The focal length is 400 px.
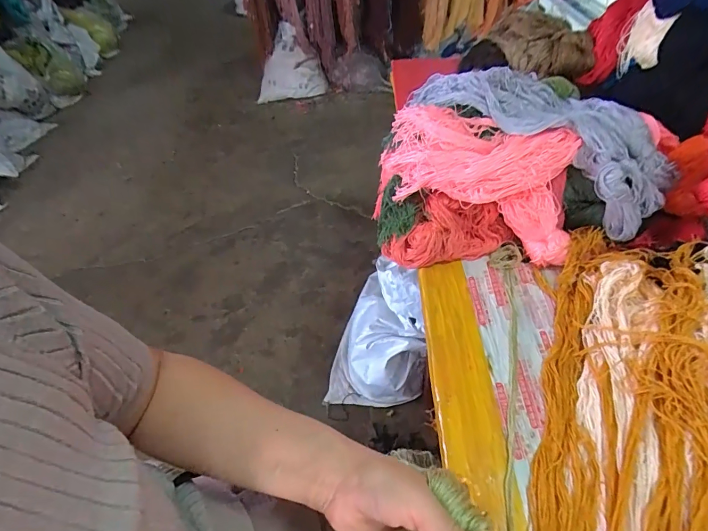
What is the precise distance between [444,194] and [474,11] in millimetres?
2244

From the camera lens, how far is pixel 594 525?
0.340m

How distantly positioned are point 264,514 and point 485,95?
1.929ft

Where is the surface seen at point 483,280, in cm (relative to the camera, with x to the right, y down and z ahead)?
(18.0, 2.1, 55.6)

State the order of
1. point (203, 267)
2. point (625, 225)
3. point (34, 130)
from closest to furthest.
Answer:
point (625, 225) < point (203, 267) < point (34, 130)

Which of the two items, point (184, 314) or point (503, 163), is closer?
point (503, 163)

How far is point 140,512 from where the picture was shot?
22.0cm

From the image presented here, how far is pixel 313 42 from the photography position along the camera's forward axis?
7.797ft

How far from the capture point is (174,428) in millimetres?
348

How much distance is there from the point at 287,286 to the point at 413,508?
1.137 meters

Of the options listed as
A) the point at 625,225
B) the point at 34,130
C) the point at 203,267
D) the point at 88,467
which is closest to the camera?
the point at 88,467

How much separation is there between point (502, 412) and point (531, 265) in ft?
0.739

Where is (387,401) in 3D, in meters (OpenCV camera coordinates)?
(0.090, 0.363, 1.069)

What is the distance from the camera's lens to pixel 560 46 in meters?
0.764

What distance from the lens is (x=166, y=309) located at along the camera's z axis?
1.351 metres

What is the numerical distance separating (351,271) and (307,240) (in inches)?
11.28

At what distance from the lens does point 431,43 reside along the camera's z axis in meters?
2.356

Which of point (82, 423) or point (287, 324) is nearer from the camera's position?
point (82, 423)

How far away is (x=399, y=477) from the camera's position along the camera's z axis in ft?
0.948

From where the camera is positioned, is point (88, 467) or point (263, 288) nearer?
point (88, 467)

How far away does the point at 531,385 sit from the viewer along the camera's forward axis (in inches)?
17.58

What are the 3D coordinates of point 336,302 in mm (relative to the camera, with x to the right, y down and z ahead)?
(-59, 122, 1317)

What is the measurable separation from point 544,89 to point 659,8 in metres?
0.266
